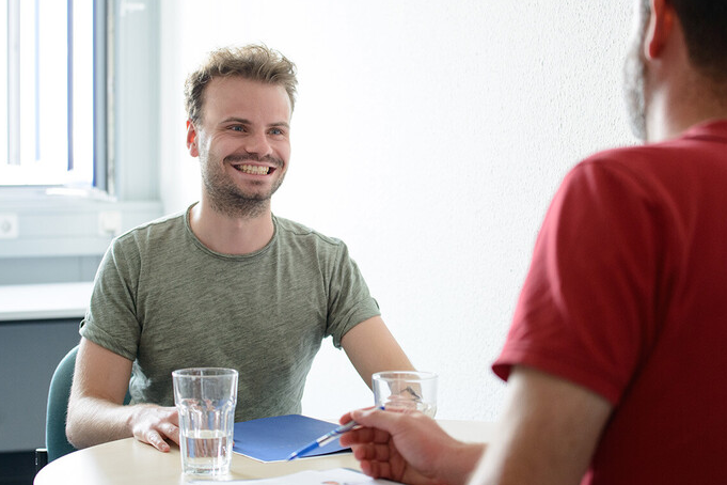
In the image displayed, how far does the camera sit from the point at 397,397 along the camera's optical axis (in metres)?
1.17

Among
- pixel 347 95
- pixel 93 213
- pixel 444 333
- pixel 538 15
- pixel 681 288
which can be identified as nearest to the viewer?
pixel 681 288

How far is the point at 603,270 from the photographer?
0.58 m

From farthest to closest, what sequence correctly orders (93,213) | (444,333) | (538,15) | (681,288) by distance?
(93,213) > (444,333) > (538,15) > (681,288)

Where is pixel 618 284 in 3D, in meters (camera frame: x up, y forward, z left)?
(-0.03, 0.58, -0.17)

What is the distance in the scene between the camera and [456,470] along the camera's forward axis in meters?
0.99

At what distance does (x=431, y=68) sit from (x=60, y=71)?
228cm

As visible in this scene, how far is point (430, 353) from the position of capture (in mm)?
1982

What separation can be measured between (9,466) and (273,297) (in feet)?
6.79

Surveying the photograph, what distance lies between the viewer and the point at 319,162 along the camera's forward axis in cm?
256

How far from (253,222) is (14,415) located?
1.92 m

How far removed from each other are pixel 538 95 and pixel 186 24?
7.24 feet

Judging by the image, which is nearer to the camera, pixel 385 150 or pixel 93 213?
pixel 385 150

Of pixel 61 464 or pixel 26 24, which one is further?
pixel 26 24

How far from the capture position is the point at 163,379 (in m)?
1.64

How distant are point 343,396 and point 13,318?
3.53 ft

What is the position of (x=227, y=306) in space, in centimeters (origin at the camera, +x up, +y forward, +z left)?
(-12, 166, 26)

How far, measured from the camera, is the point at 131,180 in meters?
3.79

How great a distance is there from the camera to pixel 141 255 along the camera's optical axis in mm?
1672

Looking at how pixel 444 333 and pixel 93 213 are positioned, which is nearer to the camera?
pixel 444 333

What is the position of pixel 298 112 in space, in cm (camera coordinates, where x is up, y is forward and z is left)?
(41, 274, 20)

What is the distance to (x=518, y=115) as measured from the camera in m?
1.64

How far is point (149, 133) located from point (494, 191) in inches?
96.3
